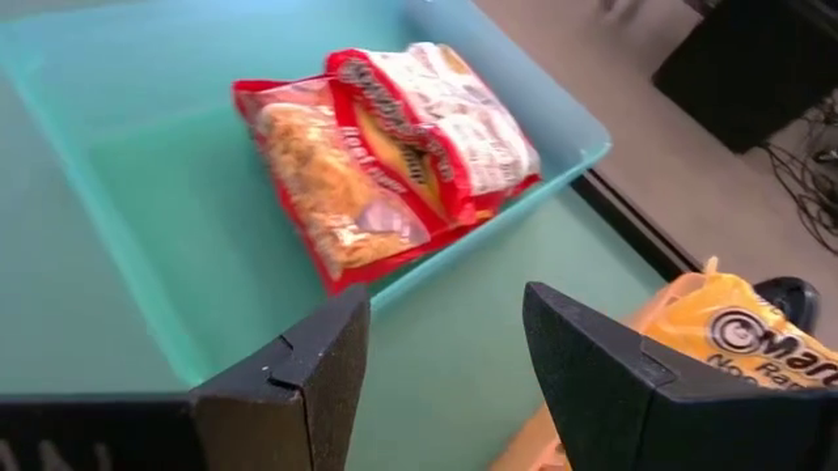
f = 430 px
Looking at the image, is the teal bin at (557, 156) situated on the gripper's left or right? right
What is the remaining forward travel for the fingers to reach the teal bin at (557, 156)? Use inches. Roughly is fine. 8
